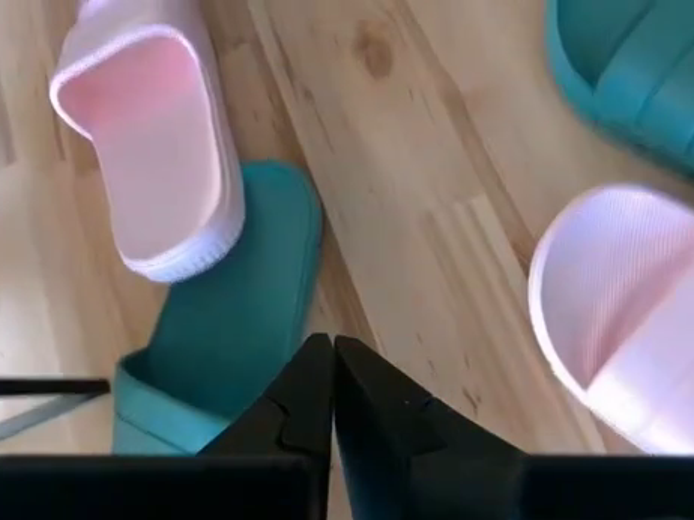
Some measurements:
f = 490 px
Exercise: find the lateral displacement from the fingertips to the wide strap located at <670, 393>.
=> 14.3 cm right
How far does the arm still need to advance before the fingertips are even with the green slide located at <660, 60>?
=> 12.9 cm
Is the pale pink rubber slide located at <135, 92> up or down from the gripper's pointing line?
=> up
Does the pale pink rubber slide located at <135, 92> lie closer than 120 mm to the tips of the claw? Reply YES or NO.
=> NO
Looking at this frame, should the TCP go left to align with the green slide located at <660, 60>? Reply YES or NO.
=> NO
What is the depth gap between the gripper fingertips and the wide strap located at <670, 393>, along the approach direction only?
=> 7.2 cm
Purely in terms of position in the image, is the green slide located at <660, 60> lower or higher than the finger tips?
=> higher
